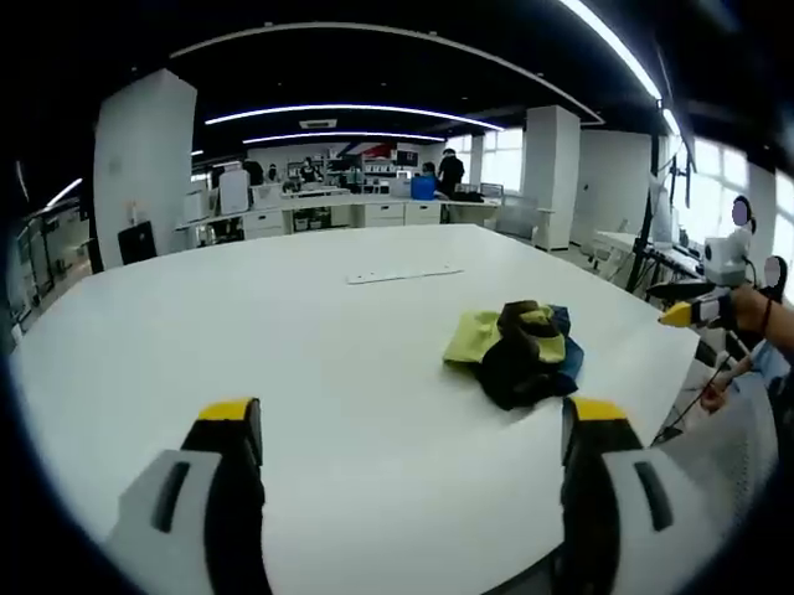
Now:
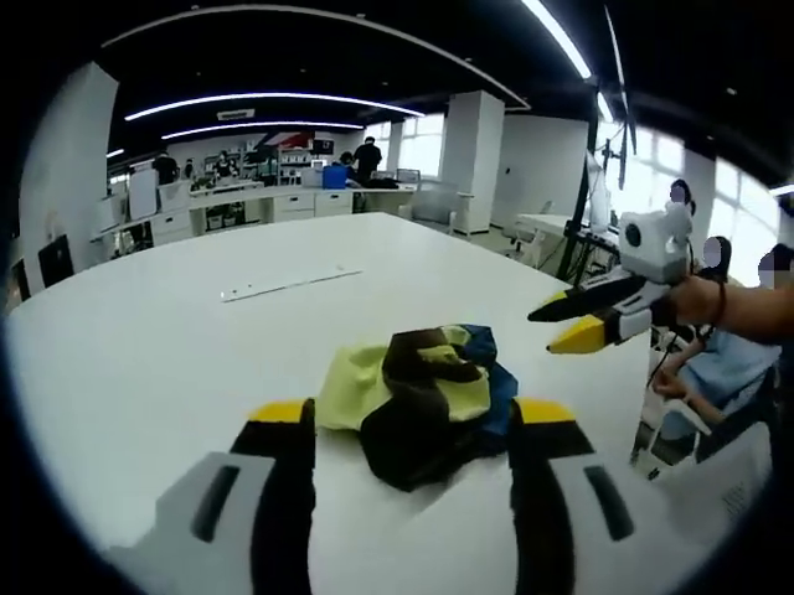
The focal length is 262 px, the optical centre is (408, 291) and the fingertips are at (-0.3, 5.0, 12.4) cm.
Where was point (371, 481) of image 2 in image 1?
[483, 400]
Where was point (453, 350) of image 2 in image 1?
[544, 314]
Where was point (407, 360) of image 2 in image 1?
[513, 320]
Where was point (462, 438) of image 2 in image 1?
[546, 373]
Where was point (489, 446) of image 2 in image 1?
[562, 385]
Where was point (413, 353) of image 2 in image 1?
[517, 317]
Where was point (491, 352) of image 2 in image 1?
[567, 324]
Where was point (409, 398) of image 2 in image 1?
[516, 338]
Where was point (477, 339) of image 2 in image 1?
[557, 314]
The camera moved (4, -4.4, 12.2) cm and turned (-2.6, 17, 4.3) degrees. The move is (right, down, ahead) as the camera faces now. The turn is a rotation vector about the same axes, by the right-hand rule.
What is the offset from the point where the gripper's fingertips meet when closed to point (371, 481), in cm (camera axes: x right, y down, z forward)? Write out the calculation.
Match in image 1: (483, 400)
Lens distortion: too large to triangulate
Depth ≈ 16.8 cm
Right of the camera ≈ -3.0 cm
Down from the camera ≈ 15.3 cm
Offset = (right, down, depth) - fingertips = (-3.0, 15.3, 16.8) - (-0.3, 5.0, 12.4) = (-2.7, 10.3, 4.4) cm
If I closed now, would that point be between the fingertips? no
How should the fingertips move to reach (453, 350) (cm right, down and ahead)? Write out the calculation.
Match in image 1: (544, 314)
Lens distortion: small
With the camera's turn undone = (544, 314) rotated by (2.6, -17, -4.3) degrees = (457, 294)
Parallax in y = 294 - 350 = -56 px
Pixels from centre = 294 - 291 = 3 px
Depth = (focal length × move down - pixels from centre × move ahead) / parallax = (262 × (-4.4) - 3 × 12.2) / (-56) = (-1152.8 - 36.6) / (-56) = -1189.4 / (-56) = 21.2 cm
Right of the camera = (x - centre x) × depth / focal length = (453 - 408) × 21.2 / 262 = 3.6 cm
Down from the camera = (y - centre y) × depth / focal length = (350 - 291) × 21.2 / 262 = 4.8 cm
Offset = (right, down, depth) - fingertips = (3.6, 4.8, 21.2) - (-0.3, 5.0, 12.4) = (3.9, -0.2, 8.8) cm
If I closed now, would that point be between the fingertips? no
